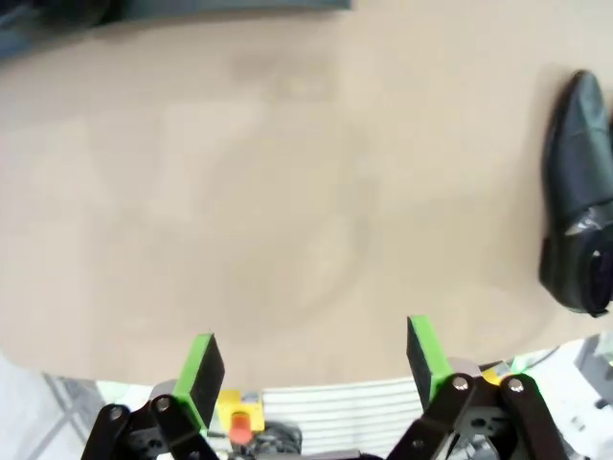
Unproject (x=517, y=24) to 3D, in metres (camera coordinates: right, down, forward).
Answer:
(0.213, -0.215, 0.260)

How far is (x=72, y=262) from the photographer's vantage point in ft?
0.997

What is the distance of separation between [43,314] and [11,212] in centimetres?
12.9

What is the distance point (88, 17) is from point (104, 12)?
0.50 inches

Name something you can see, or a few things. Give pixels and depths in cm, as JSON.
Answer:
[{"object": "shoe", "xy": [578, 201], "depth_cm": 28.1}]

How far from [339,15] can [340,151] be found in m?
0.120

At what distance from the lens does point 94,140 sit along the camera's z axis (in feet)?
0.869

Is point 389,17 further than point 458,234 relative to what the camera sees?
No

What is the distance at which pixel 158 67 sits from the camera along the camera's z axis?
25.1cm

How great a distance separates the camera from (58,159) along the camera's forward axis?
0.265 metres

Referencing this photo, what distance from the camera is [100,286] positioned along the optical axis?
1.041 feet

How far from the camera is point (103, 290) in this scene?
0.319 meters

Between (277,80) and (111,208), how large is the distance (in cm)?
19.0

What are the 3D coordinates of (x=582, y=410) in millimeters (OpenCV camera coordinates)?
(527, 336, 451)

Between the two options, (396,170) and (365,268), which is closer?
(396,170)

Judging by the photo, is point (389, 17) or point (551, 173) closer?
point (389, 17)

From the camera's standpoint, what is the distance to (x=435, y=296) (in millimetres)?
363

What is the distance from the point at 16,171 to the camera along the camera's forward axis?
26.1 centimetres
